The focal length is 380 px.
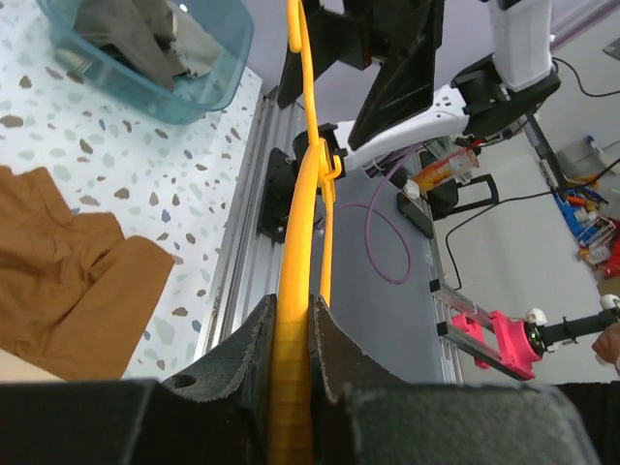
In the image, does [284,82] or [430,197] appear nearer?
[284,82]

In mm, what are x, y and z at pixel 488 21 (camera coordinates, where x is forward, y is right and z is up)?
(708, 327, 405)

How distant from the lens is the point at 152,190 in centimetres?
48.9

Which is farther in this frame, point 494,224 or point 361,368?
point 494,224

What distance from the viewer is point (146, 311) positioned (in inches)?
16.08

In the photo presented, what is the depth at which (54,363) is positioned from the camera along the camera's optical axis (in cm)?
32.6

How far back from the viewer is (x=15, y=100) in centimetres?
41.3

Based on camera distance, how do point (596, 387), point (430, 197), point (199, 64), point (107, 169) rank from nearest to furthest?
point (107, 169), point (199, 64), point (596, 387), point (430, 197)

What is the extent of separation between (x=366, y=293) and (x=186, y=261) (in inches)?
14.23

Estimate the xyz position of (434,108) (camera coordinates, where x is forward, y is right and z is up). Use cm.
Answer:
(54.9, 17.3, 18.6)

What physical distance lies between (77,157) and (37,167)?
4.5 cm

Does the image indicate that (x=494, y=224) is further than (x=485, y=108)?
Yes

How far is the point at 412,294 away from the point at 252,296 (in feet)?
1.440

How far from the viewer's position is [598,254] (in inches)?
86.00

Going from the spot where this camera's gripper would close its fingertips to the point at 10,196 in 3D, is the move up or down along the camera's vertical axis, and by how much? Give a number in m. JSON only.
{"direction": "up", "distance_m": 0.062}

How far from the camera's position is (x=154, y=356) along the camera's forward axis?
398 mm

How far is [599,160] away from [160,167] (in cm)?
287.8

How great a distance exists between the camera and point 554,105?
2.563 meters

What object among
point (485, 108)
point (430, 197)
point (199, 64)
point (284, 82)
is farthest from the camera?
point (430, 197)

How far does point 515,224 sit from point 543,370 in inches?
37.01

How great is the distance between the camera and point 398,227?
37.08 inches

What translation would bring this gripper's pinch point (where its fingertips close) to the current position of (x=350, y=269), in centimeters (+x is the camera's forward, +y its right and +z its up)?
(56.4, 7.2, -4.0)

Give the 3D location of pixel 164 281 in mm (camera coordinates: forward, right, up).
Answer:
(438, -177, -53)

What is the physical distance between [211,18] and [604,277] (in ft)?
7.894

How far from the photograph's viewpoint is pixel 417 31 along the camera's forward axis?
0.842ft

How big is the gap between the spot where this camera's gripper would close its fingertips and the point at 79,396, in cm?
11.7

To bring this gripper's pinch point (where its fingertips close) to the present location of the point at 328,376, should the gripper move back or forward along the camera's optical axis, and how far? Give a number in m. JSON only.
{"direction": "back", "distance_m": 0.077}
